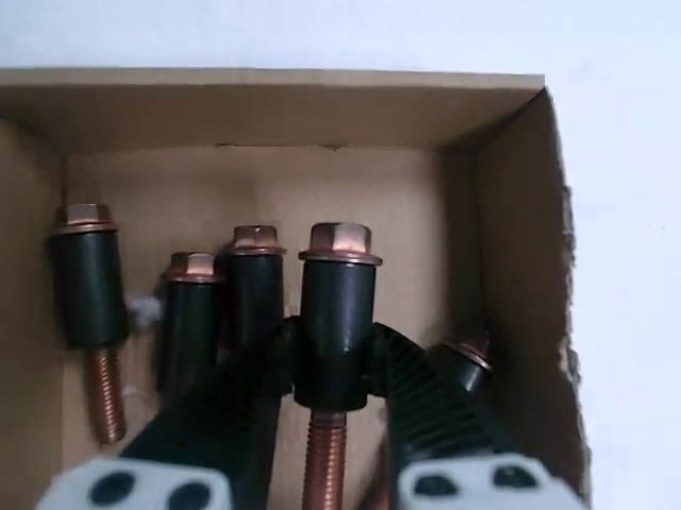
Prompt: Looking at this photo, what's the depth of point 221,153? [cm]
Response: 17.1 cm

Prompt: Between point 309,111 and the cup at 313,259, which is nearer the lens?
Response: Cup not found

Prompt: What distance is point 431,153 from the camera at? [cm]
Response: 18.1 cm

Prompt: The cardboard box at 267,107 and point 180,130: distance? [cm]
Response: 3.2 cm

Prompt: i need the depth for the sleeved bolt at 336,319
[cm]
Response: 11.9 cm

